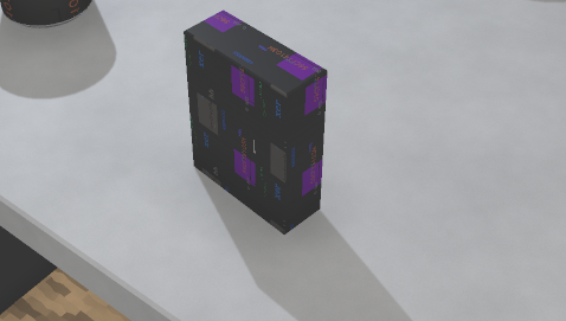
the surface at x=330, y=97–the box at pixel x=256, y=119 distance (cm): 12.9
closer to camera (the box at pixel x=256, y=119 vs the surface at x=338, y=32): box at pixel x=256, y=119
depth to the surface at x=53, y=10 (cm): 59.5
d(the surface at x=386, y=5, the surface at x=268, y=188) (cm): 22.6
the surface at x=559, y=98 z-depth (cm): 55.5
